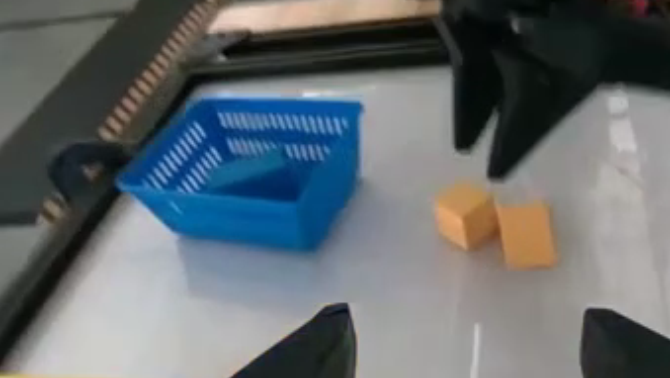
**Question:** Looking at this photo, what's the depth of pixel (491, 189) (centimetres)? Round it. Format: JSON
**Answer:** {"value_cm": 45}

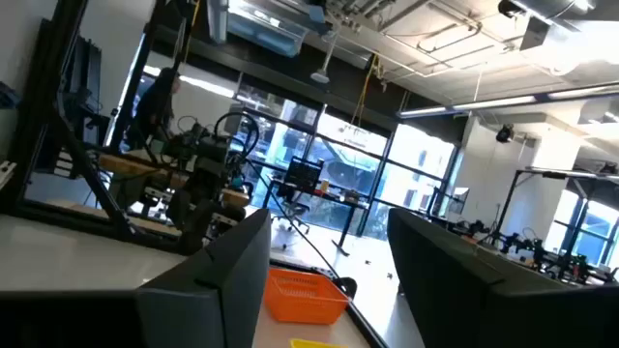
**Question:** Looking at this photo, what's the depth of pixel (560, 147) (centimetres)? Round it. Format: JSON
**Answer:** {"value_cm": 452}

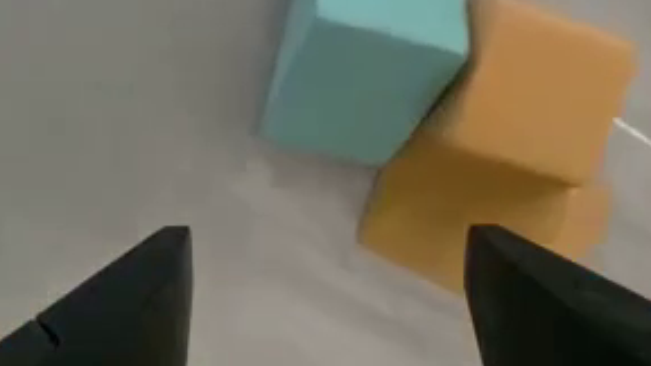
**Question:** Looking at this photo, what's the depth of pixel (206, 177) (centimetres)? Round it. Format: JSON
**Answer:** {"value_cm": 16}

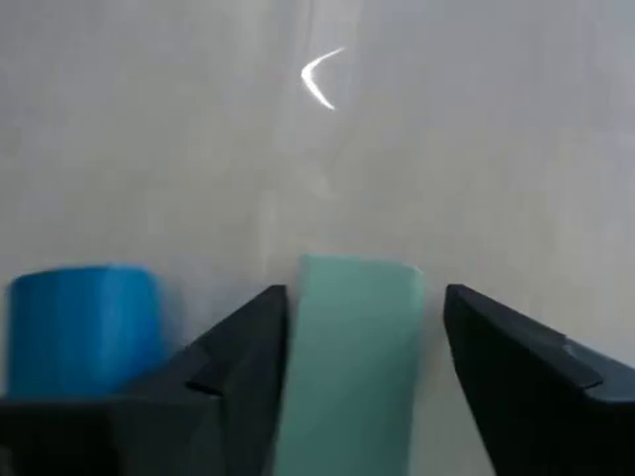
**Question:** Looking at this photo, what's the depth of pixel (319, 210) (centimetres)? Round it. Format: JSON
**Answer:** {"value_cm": 12}

